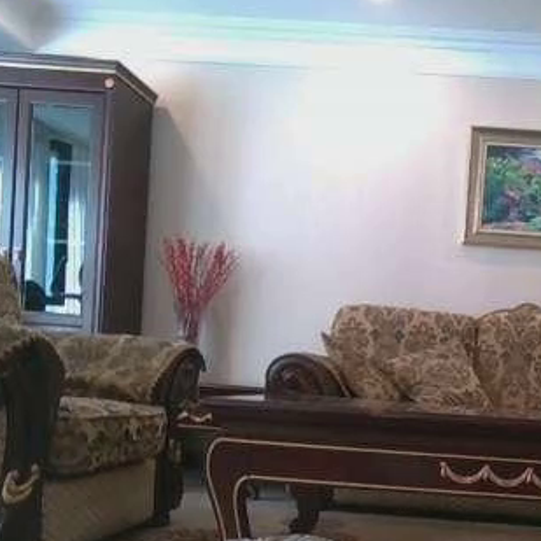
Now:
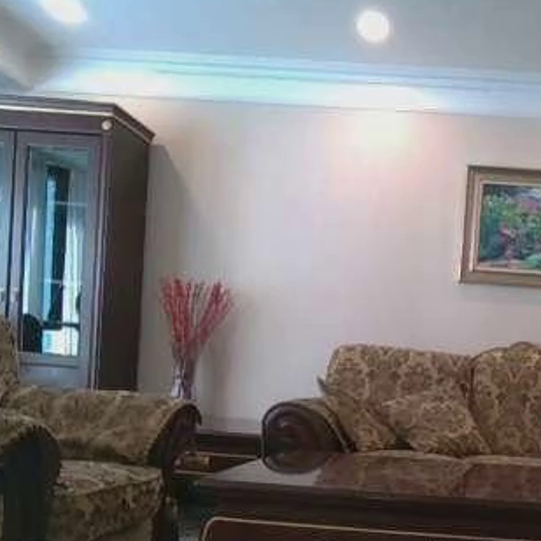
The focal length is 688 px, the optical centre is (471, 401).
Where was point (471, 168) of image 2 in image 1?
[475, 130]
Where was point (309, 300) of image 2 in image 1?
[312, 262]
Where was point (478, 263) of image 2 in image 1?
[482, 225]
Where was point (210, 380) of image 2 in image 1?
[214, 344]
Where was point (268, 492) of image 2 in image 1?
[273, 416]
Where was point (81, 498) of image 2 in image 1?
[84, 421]
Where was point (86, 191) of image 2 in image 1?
[89, 150]
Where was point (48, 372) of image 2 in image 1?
[51, 329]
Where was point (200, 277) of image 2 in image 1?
[203, 238]
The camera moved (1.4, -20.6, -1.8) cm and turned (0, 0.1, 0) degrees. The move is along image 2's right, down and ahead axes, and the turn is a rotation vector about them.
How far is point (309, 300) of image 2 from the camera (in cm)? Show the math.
Same point in image 1: (312, 262)
Lens distortion: small
Corrected for the turn = (312, 262) rotated by (0, -0.1, 0) degrees = (311, 262)
Disparity in y = 262 - 300 = -38 px
Pixels from centre = 262 - 401 = -139 px
Depth = (focal length * move down - pixels from centre * move ahead) / disparity = (688 * (-20.6) - (-139) * (-1.8)) / (-38) = (-14172.8 - 250.2) / (-38) = -14423 / (-38) = 379.6 cm
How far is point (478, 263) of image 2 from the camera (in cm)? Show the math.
Same point in image 1: (482, 225)
Lens distortion: small
Corrected for the turn = (482, 225) rotated by (0, -0.1, 0) degrees = (481, 225)
Disparity in y = 225 - 263 = -38 px
Pixels from centre = 225 - 401 = -176 px
Depth = (focal length * move down - pixels from centre * move ahead) / disparity = (688 * (-20.6) - (-176) * (-1.8)) / (-38) = (-14172.8 - 316.8) / (-38) = -14489.6 / (-38) = 381.3 cm
